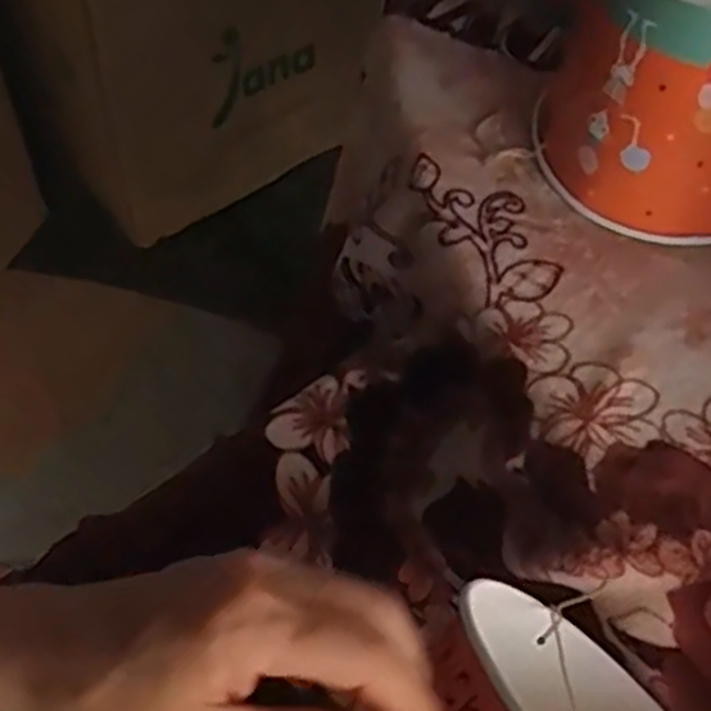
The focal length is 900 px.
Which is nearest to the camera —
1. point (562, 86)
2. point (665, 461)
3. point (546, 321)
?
point (665, 461)

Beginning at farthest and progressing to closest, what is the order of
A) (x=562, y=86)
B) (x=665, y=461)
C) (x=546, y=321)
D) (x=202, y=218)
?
(x=202, y=218), (x=562, y=86), (x=546, y=321), (x=665, y=461)

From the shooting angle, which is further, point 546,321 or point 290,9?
point 290,9

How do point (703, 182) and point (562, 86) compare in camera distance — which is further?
point (562, 86)

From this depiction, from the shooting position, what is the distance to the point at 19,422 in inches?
56.60

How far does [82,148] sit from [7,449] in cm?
49.8

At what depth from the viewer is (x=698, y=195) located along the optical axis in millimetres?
491

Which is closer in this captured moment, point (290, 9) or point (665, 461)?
point (665, 461)

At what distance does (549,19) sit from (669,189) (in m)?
0.191

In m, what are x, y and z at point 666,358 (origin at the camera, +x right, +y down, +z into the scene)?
(0.163, 0.002, 0.466)

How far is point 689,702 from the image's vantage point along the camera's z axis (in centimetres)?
42.2

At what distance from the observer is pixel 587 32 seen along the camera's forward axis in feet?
1.731

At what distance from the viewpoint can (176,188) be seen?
4.973ft

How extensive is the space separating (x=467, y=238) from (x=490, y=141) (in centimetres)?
8.6

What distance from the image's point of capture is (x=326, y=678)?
10.59 inches

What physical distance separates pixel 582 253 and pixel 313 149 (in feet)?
3.846

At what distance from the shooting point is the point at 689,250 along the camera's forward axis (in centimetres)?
50.9

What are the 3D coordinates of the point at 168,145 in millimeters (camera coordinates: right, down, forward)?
(-302, -341, 1481)

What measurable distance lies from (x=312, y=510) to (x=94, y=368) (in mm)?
1037

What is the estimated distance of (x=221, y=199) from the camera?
1.575m

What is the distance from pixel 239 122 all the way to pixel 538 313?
1.128 metres

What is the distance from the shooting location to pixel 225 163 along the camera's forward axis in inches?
60.23

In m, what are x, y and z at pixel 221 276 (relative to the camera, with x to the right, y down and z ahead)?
(-0.234, -0.138, 1.593)
